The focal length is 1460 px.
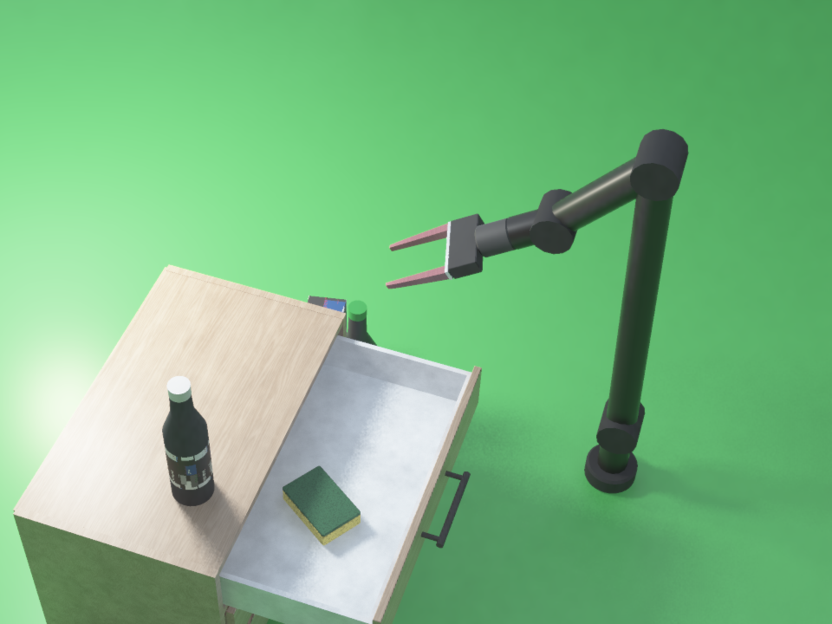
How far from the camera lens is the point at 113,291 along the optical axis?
8.920 ft

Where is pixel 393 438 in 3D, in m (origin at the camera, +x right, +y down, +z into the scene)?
(-0.035, 0.195, 2.235)

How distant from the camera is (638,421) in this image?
2.358 meters

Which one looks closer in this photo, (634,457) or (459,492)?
(459,492)

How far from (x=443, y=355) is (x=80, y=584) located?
2.715ft

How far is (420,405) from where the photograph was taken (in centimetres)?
228.1

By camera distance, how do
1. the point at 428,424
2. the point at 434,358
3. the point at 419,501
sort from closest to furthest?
1. the point at 419,501
2. the point at 428,424
3. the point at 434,358

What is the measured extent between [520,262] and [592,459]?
0.502 m

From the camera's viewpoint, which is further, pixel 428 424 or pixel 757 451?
pixel 757 451

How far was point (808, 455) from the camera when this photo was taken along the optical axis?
2520 mm

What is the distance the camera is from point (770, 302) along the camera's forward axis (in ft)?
9.050

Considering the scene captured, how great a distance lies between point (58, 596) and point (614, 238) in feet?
4.234

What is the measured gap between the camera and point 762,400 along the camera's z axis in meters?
2.598

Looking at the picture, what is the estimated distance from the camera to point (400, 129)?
10.010 feet

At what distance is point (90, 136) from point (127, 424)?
106.6cm

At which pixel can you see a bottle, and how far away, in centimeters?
(187, 446), 191.9 centimeters

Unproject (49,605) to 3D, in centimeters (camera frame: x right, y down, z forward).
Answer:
(-54.7, 43.8, 217.4)

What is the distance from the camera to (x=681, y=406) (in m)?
2.583
